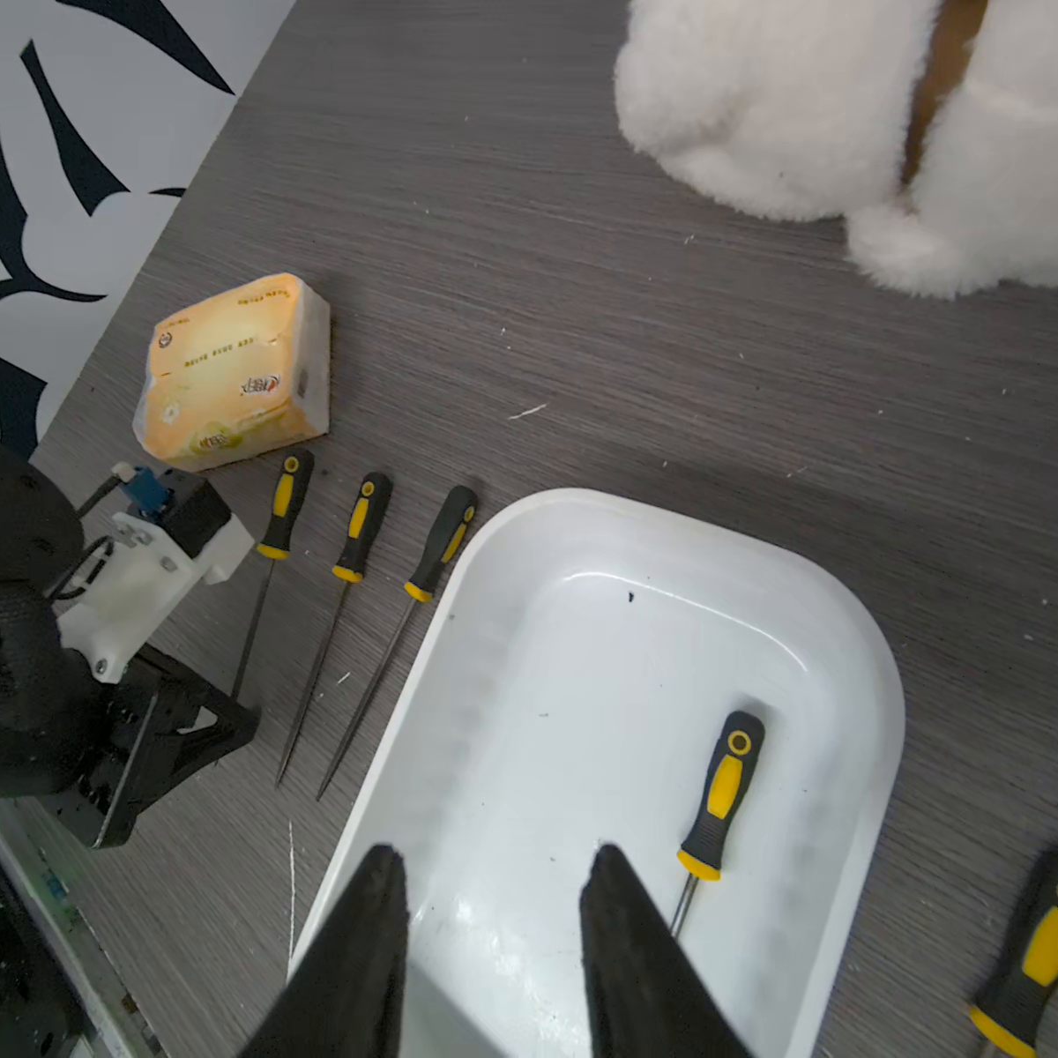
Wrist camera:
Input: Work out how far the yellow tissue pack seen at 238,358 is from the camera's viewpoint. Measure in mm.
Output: Roughly 387 mm
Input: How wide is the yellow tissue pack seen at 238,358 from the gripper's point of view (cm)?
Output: Roughly 14.0 cm
